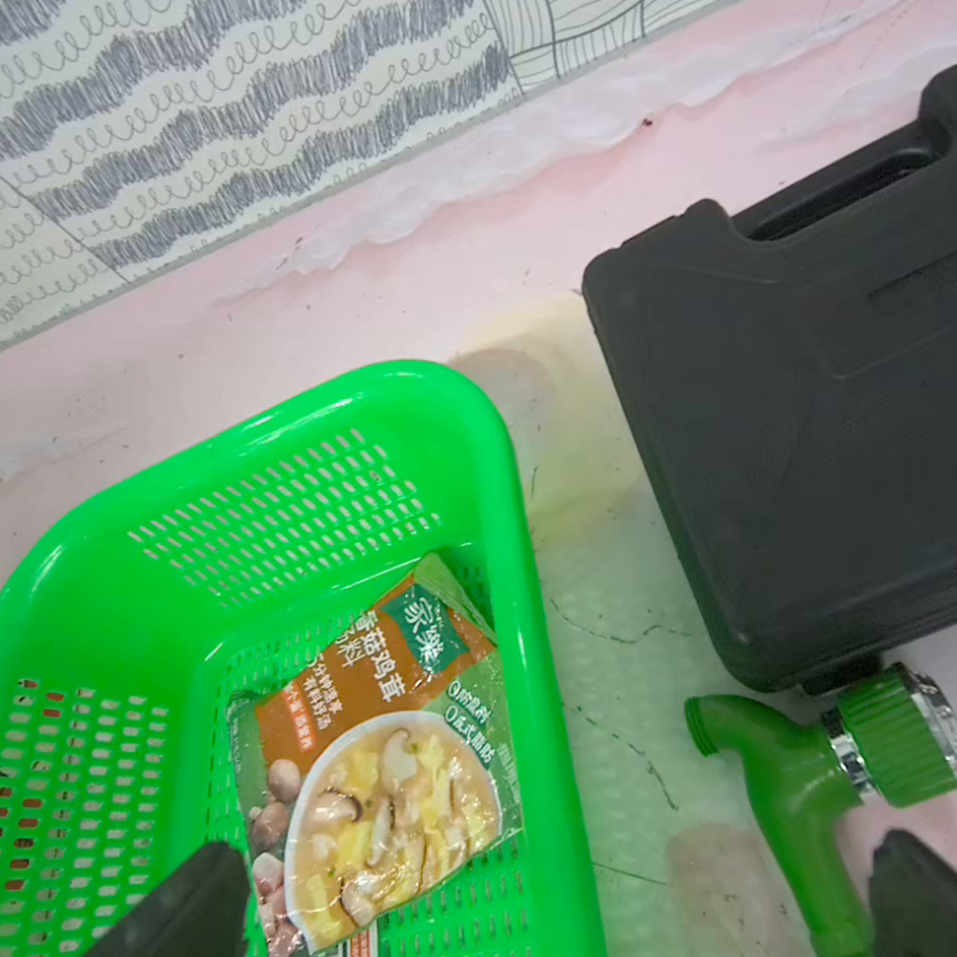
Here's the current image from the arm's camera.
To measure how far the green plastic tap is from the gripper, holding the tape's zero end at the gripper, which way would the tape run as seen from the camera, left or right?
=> right
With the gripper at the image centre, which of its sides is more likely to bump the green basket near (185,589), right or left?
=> left
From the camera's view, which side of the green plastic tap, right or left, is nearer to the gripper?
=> left
